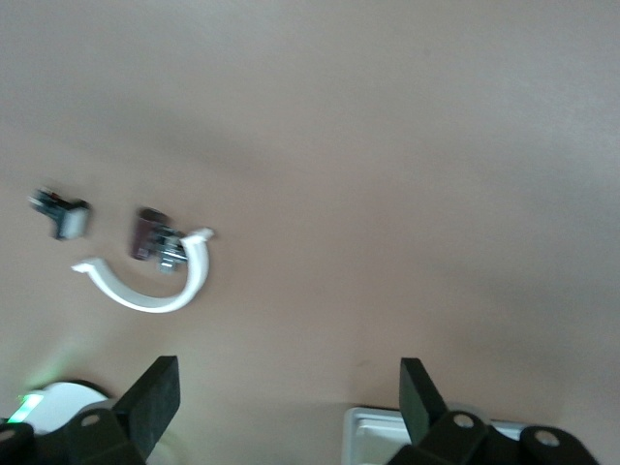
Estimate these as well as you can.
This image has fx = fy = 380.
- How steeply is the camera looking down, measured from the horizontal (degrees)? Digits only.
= 65
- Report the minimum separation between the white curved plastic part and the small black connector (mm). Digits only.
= 31
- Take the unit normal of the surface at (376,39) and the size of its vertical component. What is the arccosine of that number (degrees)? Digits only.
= 0
